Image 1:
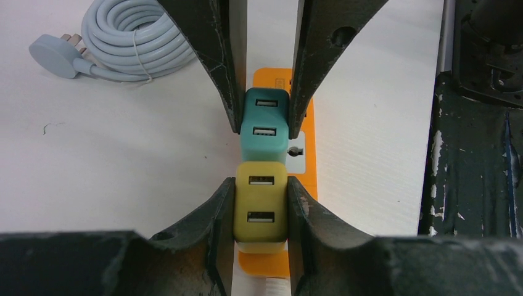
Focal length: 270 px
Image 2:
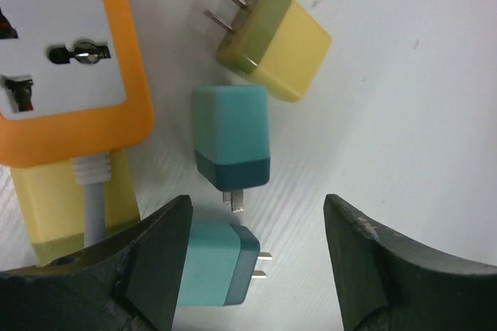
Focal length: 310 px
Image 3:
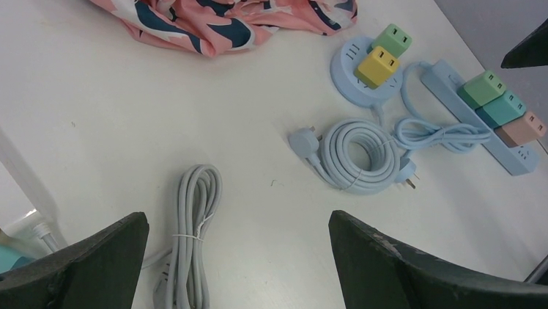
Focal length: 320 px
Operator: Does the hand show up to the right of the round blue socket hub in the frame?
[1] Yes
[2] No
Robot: 2
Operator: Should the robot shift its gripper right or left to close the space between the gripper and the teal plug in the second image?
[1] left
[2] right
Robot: 1
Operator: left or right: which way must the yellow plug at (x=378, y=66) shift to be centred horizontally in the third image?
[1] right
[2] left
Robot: 2
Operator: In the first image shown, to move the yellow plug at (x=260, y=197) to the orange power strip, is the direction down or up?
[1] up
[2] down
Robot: 2
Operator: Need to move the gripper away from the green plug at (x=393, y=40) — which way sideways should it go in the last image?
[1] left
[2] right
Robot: 1
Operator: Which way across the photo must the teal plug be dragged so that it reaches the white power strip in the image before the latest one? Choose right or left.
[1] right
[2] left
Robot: 2
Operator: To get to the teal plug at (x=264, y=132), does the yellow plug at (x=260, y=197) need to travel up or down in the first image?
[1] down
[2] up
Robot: 2
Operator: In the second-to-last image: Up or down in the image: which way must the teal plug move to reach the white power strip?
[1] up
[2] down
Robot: 1
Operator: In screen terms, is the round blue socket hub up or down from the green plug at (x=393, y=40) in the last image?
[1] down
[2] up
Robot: 1
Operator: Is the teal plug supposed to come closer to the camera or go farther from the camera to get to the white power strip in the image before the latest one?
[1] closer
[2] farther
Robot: 1
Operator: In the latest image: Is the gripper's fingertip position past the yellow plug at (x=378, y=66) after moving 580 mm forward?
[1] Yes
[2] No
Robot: 1
